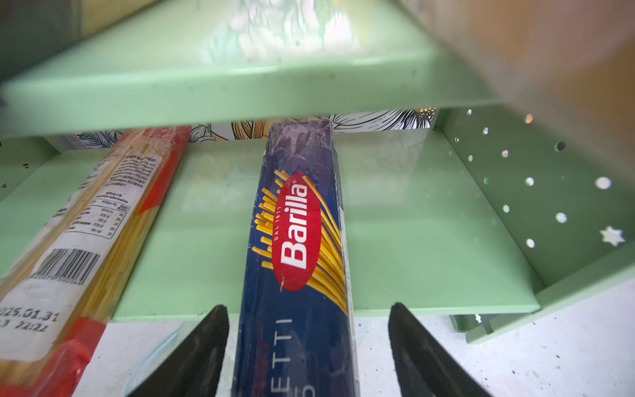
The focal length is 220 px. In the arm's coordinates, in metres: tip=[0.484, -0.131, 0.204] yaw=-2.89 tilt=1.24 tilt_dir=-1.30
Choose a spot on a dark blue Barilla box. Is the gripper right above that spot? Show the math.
Dark blue Barilla box: pixel (298, 241)
Spot straight below the gripper: (310, 331)
Gap right in the image ≈ -0.007 m
Gap up in the image ≈ 0.046 m
Image right, in the arm's axes = (cos(yaw), sin(yaw)) = (cos(-2.89), sin(-2.89)) = (-0.969, -0.249)
Image up, in the arm's axes = (-sin(yaw), cos(yaw)) = (0.249, -0.969)
Move = gap right × image right + gap up × image up = -0.007 × (-0.969, -0.249) + 0.046 × (0.249, -0.969) = (0.018, -0.043) m
Goal = tip + move = (0.484, -0.131) + (0.018, -0.043) = (0.502, -0.174) m
Distance to move = √(0.018² + (-0.043)²) = 0.047 m
Lined up (within 0.02 m)? 0.047 ≥ 0.02, so no
